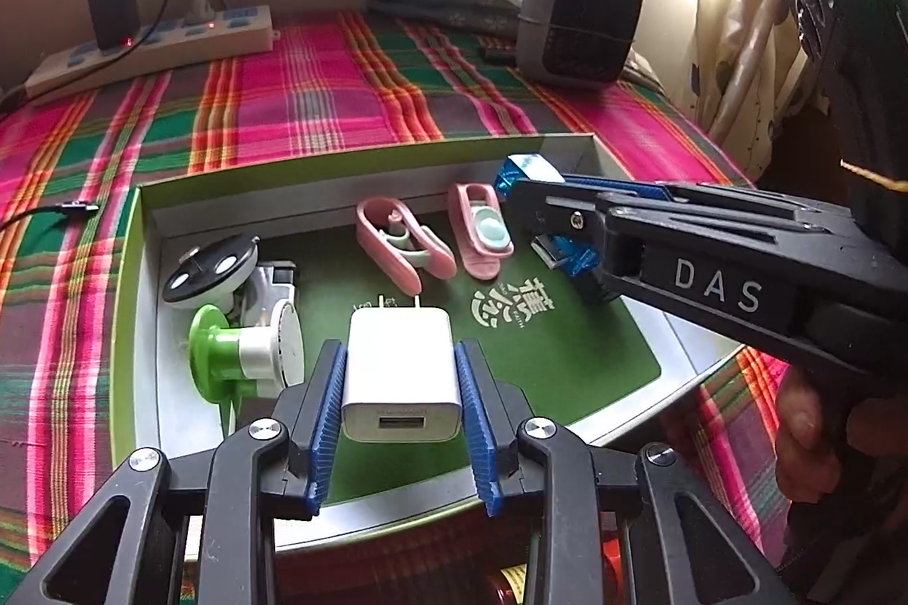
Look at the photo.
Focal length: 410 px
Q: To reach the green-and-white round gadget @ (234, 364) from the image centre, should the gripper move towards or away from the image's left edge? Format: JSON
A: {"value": "towards"}
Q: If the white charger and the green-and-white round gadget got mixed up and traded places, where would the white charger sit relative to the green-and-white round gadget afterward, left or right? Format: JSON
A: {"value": "left"}
